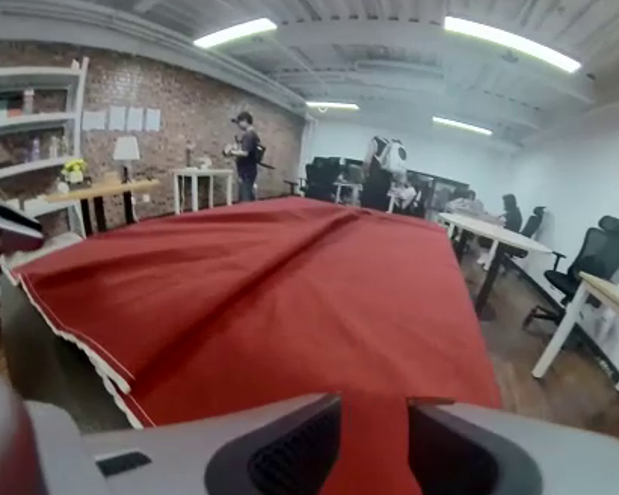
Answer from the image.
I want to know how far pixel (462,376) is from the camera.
About 7.1 inches.
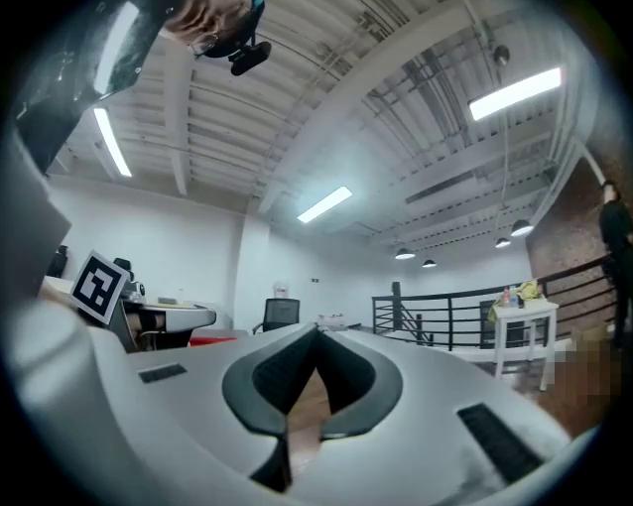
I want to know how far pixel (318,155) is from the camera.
About 77.1 inches.
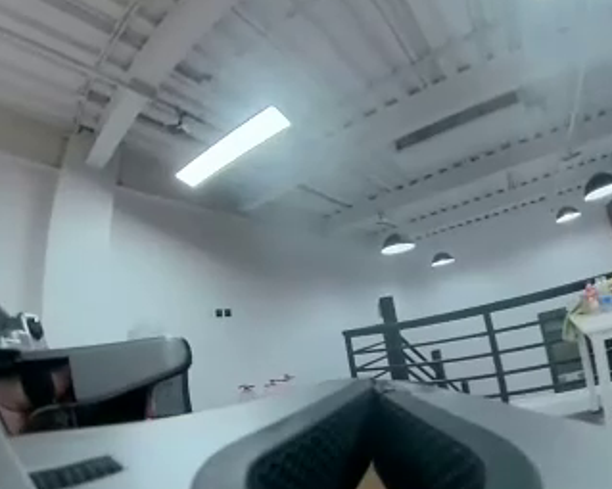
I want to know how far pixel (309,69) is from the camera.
About 83.0 inches.
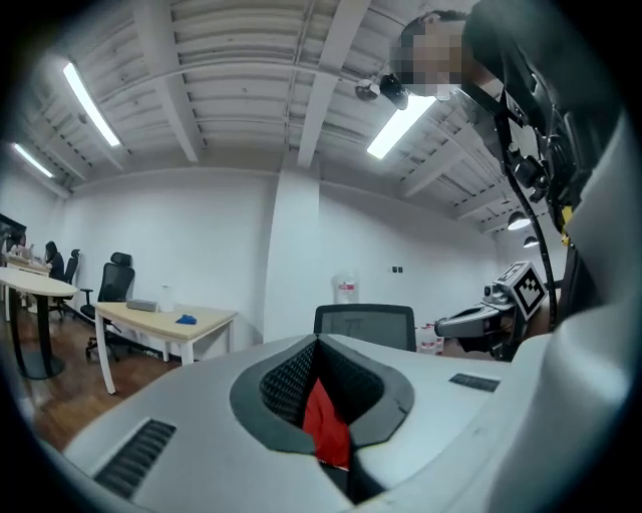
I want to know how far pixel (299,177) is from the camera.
About 71.1 inches.
